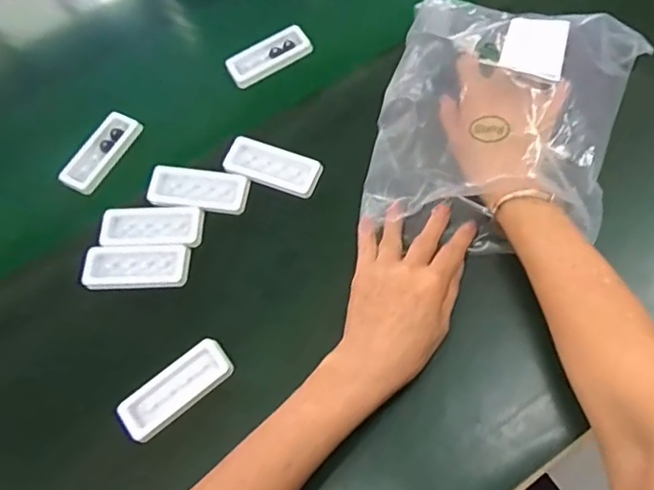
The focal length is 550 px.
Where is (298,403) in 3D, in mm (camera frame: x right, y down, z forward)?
(-17, 109, 383)

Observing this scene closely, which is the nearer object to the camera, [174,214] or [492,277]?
[492,277]

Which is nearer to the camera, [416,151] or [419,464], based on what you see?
[419,464]

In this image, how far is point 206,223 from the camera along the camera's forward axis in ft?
1.707

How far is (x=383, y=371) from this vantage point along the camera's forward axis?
1.219 ft

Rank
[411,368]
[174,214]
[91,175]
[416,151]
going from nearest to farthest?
[411,368], [416,151], [174,214], [91,175]

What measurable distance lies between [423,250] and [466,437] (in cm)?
15.0

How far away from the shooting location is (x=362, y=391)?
0.372 m

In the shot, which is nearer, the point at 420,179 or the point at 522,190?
the point at 522,190

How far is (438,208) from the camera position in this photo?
0.467 metres

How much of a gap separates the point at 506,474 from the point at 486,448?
22mm

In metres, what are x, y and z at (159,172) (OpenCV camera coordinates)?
(-0.146, -0.065, 0.537)

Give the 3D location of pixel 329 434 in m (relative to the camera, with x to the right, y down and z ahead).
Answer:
(0.004, 0.127, 0.368)

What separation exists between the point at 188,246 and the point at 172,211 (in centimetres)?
3.8

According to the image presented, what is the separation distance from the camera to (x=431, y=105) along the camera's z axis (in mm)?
457

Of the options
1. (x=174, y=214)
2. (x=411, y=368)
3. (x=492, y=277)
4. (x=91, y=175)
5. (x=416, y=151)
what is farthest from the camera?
(x=91, y=175)

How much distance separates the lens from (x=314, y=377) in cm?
39.4

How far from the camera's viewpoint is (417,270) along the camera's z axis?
400mm

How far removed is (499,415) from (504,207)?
158 millimetres

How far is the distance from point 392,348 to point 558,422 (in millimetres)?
137

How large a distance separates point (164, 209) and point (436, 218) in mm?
246

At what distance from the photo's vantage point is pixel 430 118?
463 millimetres

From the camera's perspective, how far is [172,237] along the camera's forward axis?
517 millimetres
